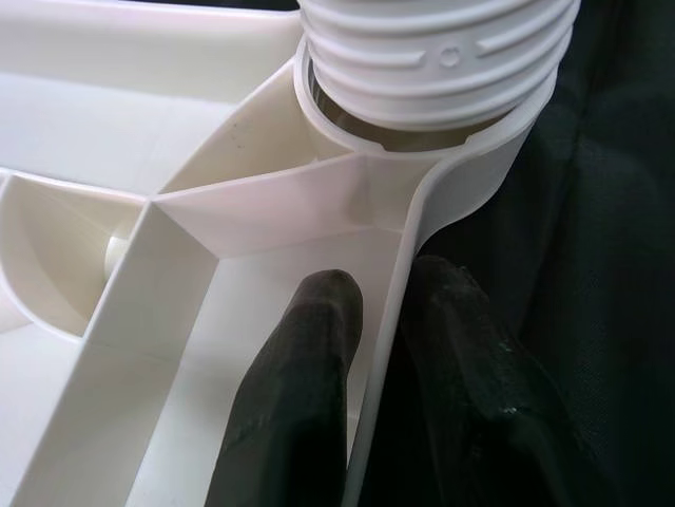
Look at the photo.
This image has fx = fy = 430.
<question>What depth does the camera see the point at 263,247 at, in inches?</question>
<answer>4.9 inches</answer>
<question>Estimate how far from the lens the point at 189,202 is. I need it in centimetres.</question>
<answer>10.3 centimetres</answer>
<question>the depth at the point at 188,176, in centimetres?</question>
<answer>11.2 centimetres</answer>
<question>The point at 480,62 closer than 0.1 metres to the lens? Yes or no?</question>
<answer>yes</answer>
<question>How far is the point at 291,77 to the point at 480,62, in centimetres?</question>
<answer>5.0 centimetres</answer>
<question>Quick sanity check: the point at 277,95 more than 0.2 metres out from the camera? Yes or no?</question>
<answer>no</answer>
